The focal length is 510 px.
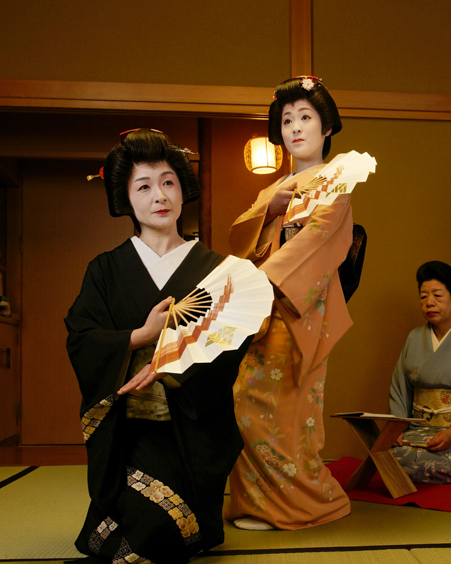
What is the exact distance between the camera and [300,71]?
135 inches

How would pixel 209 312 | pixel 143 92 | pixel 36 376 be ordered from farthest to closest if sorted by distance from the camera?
pixel 36 376 > pixel 143 92 > pixel 209 312

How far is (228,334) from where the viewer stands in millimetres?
1409

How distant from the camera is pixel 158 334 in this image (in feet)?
5.16

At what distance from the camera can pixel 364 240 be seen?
2240 mm

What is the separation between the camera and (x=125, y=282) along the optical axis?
5.75ft

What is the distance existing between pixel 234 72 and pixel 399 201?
1.40m

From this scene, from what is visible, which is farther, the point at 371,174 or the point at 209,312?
the point at 371,174

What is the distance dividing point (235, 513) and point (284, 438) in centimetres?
35

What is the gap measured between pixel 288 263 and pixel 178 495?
87 centimetres

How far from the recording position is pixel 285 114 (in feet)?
7.27

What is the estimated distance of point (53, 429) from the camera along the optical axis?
16.3 ft

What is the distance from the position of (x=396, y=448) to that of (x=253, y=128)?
11.8 feet

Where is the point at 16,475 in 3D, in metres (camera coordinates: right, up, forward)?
(-1.18, -1.09, 2.88)

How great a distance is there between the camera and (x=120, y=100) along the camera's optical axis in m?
3.31

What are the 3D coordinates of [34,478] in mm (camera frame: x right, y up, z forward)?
(-1045, -1072, 2793)

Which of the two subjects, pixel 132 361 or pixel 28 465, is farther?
pixel 28 465

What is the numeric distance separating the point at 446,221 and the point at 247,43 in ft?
5.90

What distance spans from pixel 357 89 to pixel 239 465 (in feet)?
8.66

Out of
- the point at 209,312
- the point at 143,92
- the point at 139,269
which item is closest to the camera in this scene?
the point at 209,312

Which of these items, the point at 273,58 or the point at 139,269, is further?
the point at 273,58

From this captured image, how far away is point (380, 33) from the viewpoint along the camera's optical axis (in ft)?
11.5

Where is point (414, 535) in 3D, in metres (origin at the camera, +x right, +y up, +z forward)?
(0.67, -0.90, 1.82)
